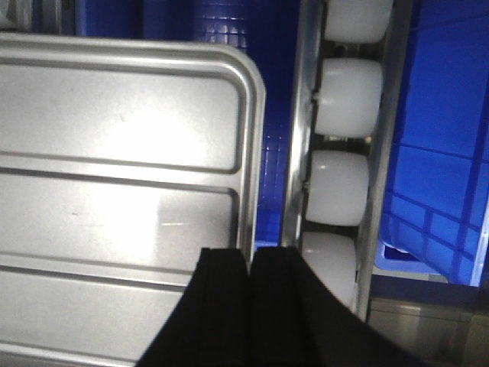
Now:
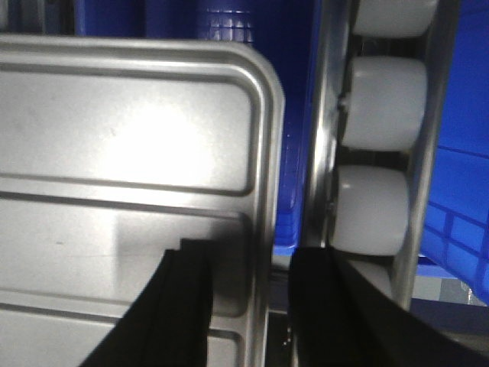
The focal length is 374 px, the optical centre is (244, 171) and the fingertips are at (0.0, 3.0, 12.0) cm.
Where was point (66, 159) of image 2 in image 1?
[82, 141]
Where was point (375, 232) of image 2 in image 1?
[341, 205]
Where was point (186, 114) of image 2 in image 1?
[184, 104]
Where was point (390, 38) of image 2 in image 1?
[355, 43]
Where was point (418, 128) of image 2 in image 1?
[375, 118]
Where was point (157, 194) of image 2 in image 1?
[158, 172]
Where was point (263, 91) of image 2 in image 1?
[249, 85]
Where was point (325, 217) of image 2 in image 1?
[301, 194]
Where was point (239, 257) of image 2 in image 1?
[227, 226]
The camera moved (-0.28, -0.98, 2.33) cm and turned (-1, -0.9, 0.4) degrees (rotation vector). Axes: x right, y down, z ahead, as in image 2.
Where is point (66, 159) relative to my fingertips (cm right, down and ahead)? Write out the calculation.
In image 1: (82, 141)
Lens distortion: small
Corrected for the turn = (82, 141) rotated by (1, 0.9, -0.4) degrees = (88, 136)
Shift in y = 136 − 159 = -23 px
Pixels from centre = 136 − 171 = -35 px
Depth = (focal length × move down − pixels from centre × move ahead) / shift = (374 × (-0.98) − (-35) × 2.33) / (-23) = (-366.52 − (-81.55)) / (-23) = -284.97 / (-23) = 12.4 cm
Right of the camera = (x − centre x) × depth / focal length = (66 − 244) × 12.4 / 374 = -5.9 cm
Down from the camera = (y − centre y) × depth / focal length = (159 − 171) × 12.4 / 374 = -0.4 cm
Offset = (right, down, depth) − fingertips = (-5.9, -0.4, 12.4) − (0.0, 3.0, 12.0) = (-5.9, -3.4, 0.4) cm
Between the fingers? no
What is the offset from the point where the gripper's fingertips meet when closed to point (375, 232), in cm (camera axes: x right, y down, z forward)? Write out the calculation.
In image 1: (341, 205)
Lens distortion: small
Corrected for the turn = (341, 205) rotated by (1, 0.9, -0.4) degrees = (347, 198)
Shift in y = 198 − 232 = -34 px
Pixels from centre = 198 − 171 = 27 px
Depth = (focal length × move down − pixels from centre × move ahead) / shift = (374 × (-0.98) − 27 × 2.33) / (-34) = (-366.52 − 62.91) / (-34) = -429.43 / (-34) = 12.6 cm
Right of the camera = (x − centre x) × depth / focal length = (375 − 244) × 12.6 / 374 = 4.4 cm
Down from the camera = (y − centre y) × depth / focal length = (232 − 171) × 12.6 / 374 = 2.1 cm
Offset = (right, down, depth) − fingertips = (4.4, 2.1, 12.6) − (0.0, 3.0, 12.0) = (4.4, -0.9, 0.6) cm
Between the fingers? maybe
